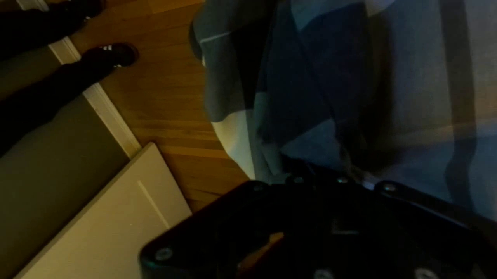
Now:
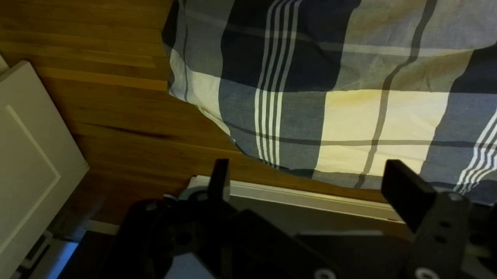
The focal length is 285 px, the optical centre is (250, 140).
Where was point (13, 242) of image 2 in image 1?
out of view
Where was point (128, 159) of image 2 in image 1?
hidden
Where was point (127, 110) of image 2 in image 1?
[230, 179]
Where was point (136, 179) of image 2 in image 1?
hidden
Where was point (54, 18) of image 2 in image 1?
[172, 108]
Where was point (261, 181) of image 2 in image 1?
hidden
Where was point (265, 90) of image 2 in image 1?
hidden
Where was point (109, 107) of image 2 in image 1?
[214, 177]
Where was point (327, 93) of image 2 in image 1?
hidden
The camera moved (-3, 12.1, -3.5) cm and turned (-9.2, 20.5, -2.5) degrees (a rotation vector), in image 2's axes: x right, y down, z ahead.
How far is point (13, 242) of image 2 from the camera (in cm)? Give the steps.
Same point in image 1: out of view, so can't triangulate
Estimated depth ≈ 165.8 cm
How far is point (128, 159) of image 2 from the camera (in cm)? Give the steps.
Same point in image 1: hidden, so can't triangulate
Estimated depth ≈ 202.8 cm
